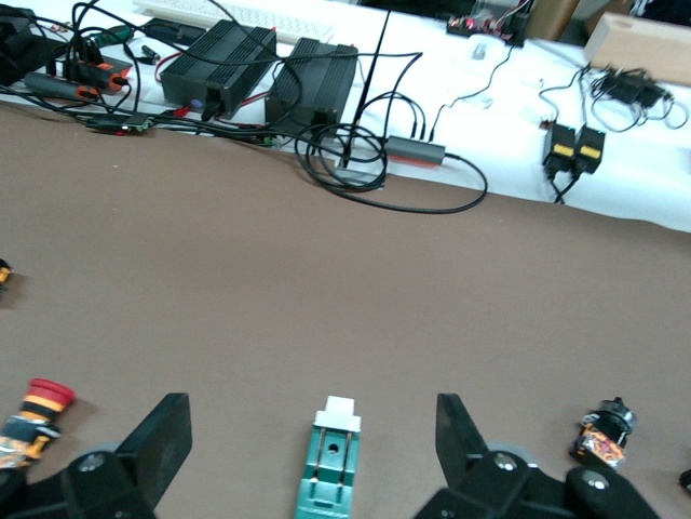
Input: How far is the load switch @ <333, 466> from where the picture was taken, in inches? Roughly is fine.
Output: The load switch @ <333, 466> sits about 13 inches away.
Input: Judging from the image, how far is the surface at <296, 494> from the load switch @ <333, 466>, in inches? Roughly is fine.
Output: About 2 inches apart.
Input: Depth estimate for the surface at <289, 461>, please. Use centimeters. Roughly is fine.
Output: Around 38 centimeters.
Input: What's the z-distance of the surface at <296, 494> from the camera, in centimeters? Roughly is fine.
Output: It's about 36 centimeters away.
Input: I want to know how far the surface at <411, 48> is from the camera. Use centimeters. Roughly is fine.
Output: Looks like 98 centimeters.
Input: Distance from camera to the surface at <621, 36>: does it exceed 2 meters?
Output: no
